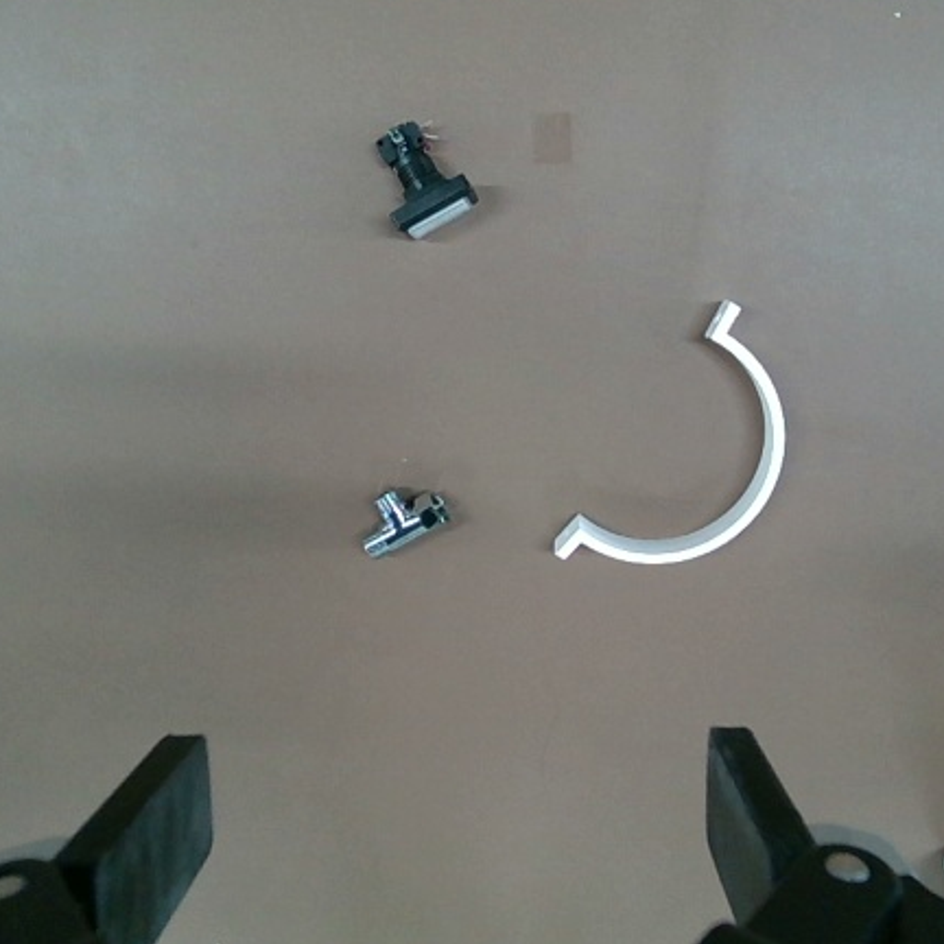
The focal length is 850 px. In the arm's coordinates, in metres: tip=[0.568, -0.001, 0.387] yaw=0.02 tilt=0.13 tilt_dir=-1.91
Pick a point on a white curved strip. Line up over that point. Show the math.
White curved strip: pixel (636, 551)
Where the gripper would land: (527, 401)
Error right in the picture ≈ 0.071 m
Error up in the picture ≈ -0.099 m
Picture right, in the arm's axes = (cos(yaw), sin(yaw)) = (cos(0.02), sin(0.02)) = (1.000, 0.020)
Picture up, in the arm's axes = (-sin(yaw), cos(yaw)) = (-0.020, 1.000)
Move = error right × picture right + error up × picture up = 0.071 × (1.000, 0.020) + (-0.099) × (-0.020, 1.000) = (0.073, -0.098) m
Goal = tip + move = (0.568, -0.001) + (0.073, -0.098) = (0.641, -0.099) m
Distance to move = √(0.073² + (-0.098)²) = 0.122 m
Lined up before the move (within 0.02 m)? 0.122 ≥ 0.02, so no
